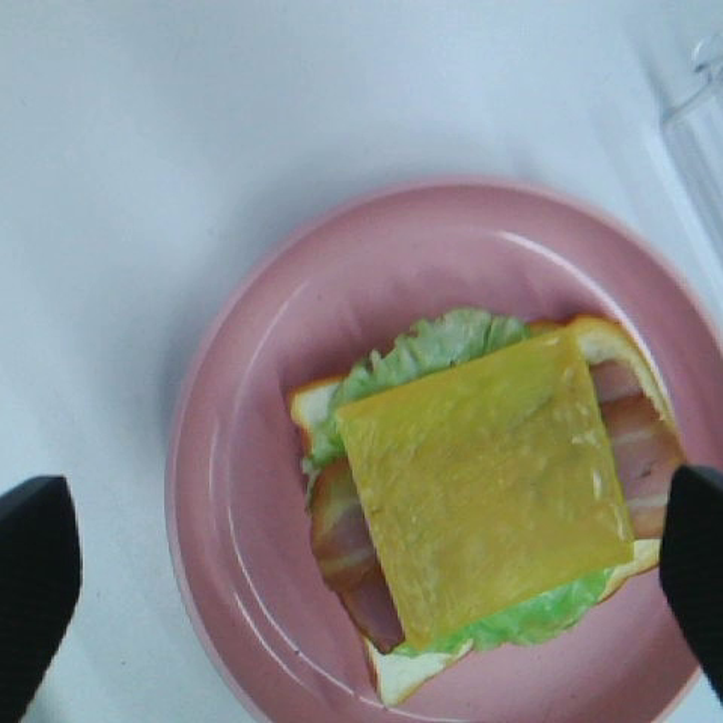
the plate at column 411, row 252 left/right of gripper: right
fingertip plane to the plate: 16.9 cm
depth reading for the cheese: 25.2 cm
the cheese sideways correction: right: 4.0 cm
